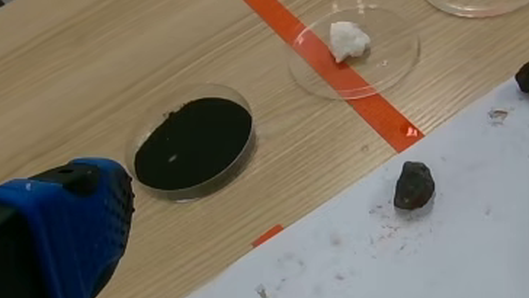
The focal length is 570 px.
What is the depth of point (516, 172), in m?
0.318
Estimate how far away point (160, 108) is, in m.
0.408
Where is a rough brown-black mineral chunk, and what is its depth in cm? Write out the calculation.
Position in the image: (414, 192)
Opposite edges: (411, 209), (419, 163)
Size in pixels = √((419 - 411)² + (209 - 163)²) = 47 px
True size ≈ 2.6 cm
Distance from the camera = focal length · true size / size in pixels = 570 · 2.6 / 47 = 31.5 cm
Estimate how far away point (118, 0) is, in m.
0.499
